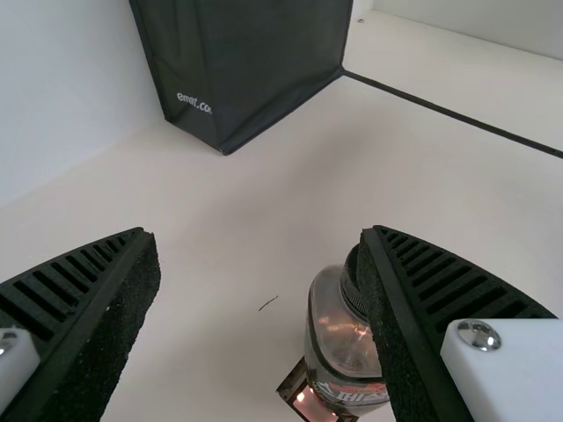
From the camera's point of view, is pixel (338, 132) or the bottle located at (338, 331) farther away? pixel (338, 132)
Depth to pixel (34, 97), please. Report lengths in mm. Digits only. 372
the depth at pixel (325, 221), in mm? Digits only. 381
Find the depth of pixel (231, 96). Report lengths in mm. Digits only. 417
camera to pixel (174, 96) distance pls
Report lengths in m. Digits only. 0.46
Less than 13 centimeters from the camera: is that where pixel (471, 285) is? yep
